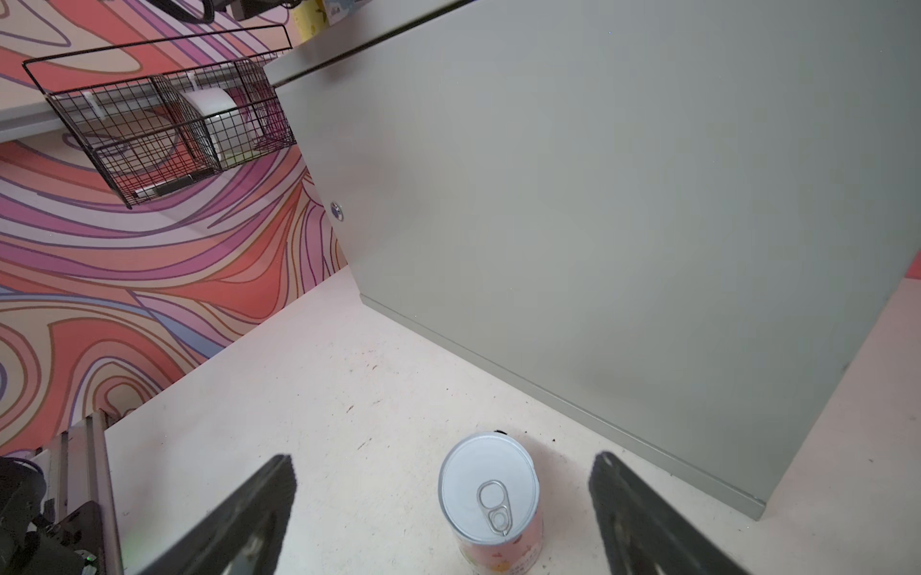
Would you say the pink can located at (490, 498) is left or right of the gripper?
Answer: right
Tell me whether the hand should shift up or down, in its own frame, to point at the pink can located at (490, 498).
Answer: down
